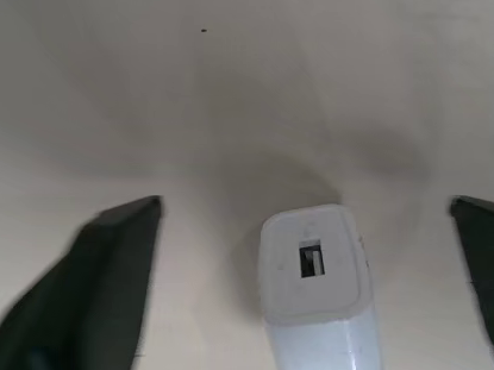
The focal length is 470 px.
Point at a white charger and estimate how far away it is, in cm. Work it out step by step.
Position in the image: (312, 264)
Edges: (272, 342), (376, 327)
Span in the image = sqrt((376 - 272)^2 + (342 - 327)^2) = 105 px
Real span: about 2.0 cm
Depth = focal length * real span / span in the image = 470 * 2.0 / 105 = 9.0 cm
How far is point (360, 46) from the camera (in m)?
0.096
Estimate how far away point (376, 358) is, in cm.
9.6
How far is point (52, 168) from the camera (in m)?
0.110
